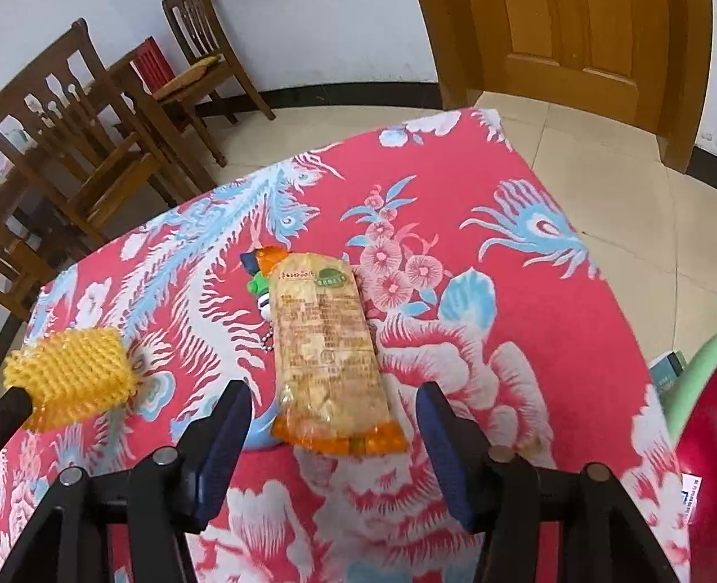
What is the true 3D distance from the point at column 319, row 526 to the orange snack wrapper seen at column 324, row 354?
Just about 75 mm.
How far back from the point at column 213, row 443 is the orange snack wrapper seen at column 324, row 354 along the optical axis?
About 54 mm.
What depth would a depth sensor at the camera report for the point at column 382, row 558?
Around 107 mm.
